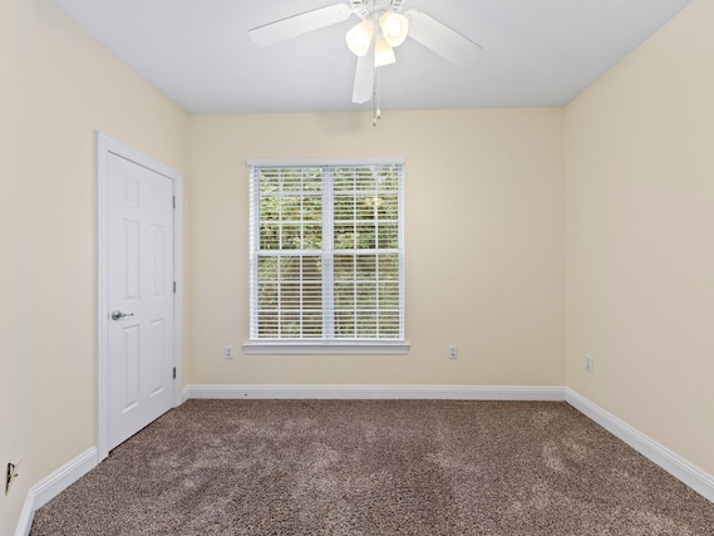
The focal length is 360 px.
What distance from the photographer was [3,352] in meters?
1.48

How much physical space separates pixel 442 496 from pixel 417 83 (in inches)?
108

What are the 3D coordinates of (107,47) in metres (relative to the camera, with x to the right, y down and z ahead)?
(-1.60, -1.42, 2.34)

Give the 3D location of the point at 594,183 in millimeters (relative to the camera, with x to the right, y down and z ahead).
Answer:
(1859, -658, 2724)

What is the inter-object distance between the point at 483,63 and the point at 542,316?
2.14 m

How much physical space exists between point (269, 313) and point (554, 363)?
263cm

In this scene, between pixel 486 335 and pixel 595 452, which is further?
pixel 486 335

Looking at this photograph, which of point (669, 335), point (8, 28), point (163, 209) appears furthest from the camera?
point (163, 209)

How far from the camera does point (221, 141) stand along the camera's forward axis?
3.33 meters

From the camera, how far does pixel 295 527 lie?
1.66m

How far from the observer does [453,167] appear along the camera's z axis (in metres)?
3.20

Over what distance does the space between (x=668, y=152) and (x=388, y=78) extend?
6.13ft

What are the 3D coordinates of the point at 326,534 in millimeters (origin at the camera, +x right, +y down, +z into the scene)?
(-133, 1201, 1614)

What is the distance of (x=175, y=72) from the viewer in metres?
2.63

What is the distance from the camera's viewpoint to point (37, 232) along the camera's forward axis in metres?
1.87

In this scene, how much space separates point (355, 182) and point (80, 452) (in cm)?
271

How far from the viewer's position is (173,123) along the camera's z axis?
3115 millimetres

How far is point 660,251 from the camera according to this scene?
6.89ft

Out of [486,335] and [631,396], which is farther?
[486,335]

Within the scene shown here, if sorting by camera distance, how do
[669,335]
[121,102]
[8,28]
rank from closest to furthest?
[8,28] → [669,335] → [121,102]

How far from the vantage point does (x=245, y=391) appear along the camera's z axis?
3.30 m

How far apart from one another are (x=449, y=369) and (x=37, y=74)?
3.40 m
